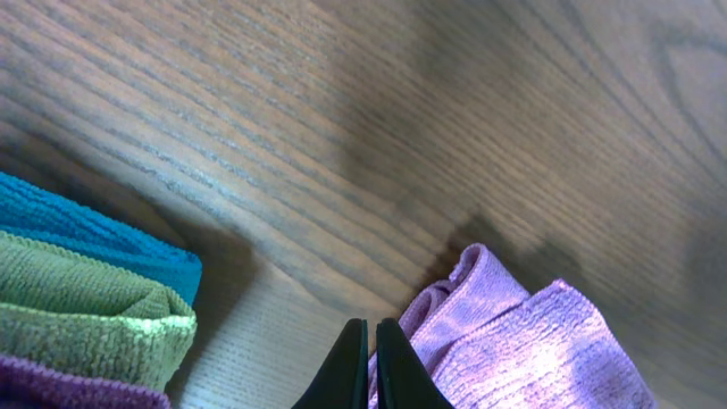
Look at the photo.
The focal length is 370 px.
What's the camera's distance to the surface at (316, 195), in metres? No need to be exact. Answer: Roughly 0.20 metres.
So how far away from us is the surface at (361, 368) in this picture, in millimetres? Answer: 70 millimetres, roughly.
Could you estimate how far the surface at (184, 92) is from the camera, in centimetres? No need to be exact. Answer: The camera is 18 centimetres from the surface at (184, 92).
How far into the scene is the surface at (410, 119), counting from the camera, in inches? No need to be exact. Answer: Around 8 inches.
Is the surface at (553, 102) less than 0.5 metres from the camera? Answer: Yes
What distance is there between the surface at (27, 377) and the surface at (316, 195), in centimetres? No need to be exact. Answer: They're about 13 centimetres apart.
